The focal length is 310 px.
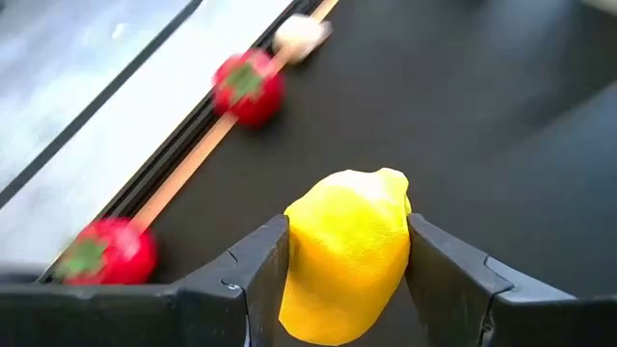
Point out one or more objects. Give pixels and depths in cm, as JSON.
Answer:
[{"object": "lemon", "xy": [349, 253], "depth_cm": 9.2}]

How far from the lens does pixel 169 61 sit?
5.266 ft

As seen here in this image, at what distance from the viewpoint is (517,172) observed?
0.291 metres

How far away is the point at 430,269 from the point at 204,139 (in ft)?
1.004

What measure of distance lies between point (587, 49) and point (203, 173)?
0.429m

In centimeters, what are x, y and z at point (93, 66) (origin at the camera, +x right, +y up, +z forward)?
(-112.5, 56.6, 159.2)

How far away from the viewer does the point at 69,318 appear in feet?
0.120

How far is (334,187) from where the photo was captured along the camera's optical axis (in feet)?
0.332

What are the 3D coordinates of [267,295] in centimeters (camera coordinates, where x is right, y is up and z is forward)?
(-1.1, -3.0, 7.9)

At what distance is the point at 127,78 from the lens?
1596mm

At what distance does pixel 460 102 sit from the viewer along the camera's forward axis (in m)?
0.325

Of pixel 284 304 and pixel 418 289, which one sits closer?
pixel 418 289

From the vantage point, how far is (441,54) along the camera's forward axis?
13.80 inches

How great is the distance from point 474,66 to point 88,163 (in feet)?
5.343

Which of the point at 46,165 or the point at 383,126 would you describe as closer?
the point at 383,126

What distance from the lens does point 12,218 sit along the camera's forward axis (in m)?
1.368

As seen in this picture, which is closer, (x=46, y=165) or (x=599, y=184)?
(x=599, y=184)

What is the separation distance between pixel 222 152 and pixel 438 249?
0.948 feet
